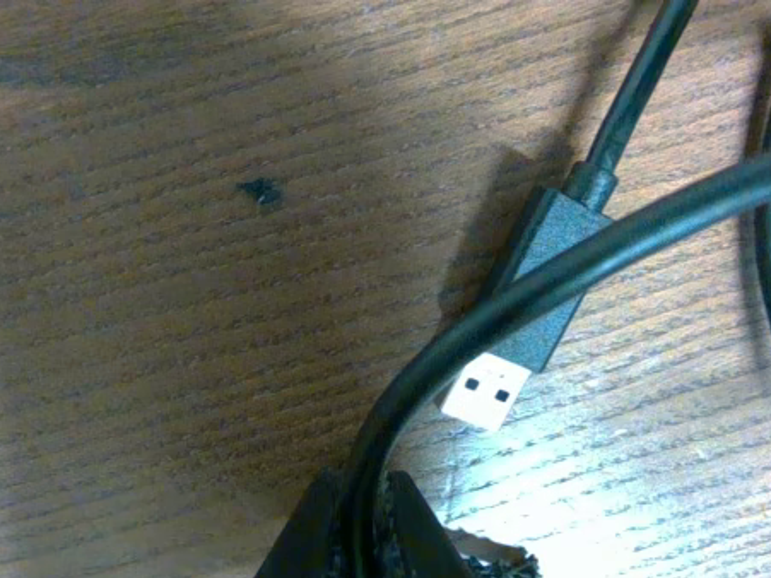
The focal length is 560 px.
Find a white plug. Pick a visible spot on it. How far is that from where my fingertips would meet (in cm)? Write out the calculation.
Where the fingertips would meet: pixel (355, 506), depth ≈ 9.5 cm
White plug: pixel (482, 394), depth ≈ 9.0 cm
Forward = object depth − fingertip depth = 9.0 − 9.5 = -0.5 cm
Right of the fingertips ≈ 2.1 cm
Down from the fingertips ≈ -2.0 cm
Straight-line distance = √(forward² + right² + down²) = √((-0.5)² + 2.1² + (-2.0)²) = 2.9 cm
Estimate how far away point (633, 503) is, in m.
0.101
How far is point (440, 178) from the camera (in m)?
0.091
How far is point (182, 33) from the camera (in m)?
0.085
